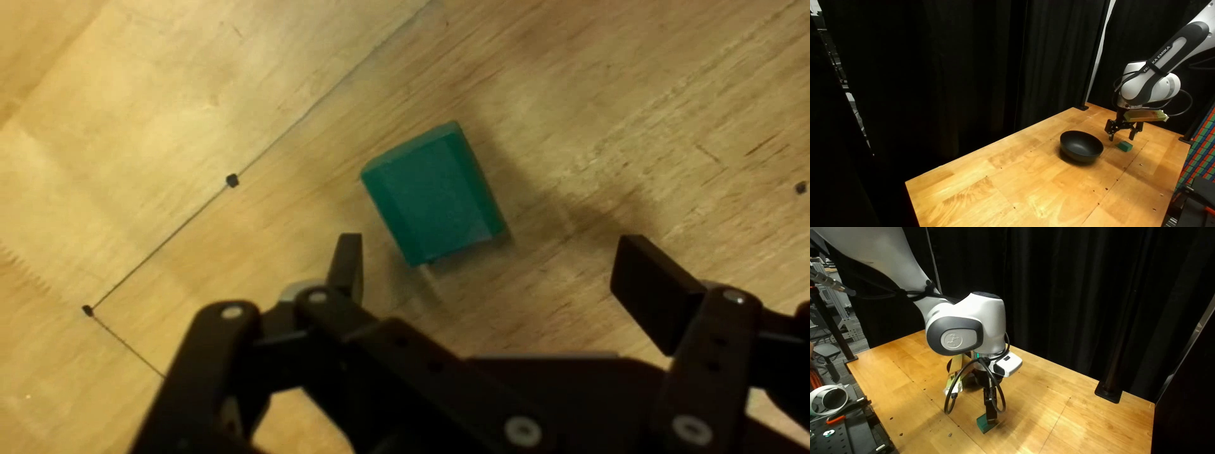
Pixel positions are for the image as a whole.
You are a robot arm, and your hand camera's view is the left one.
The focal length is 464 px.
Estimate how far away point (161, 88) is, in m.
0.179
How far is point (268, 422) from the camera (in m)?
0.220
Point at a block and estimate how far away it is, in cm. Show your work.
Pixel: (437, 192)
Edges: (384, 221), (484, 173)
Apparent span = sqrt((484 - 384)^2 + (221 - 173)^2) = 111 px
Actual span: about 3.6 cm
Depth = focal length * actual span / apparent span = 464 * 3.6 / 111 = 15.0 cm
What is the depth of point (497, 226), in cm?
15.2
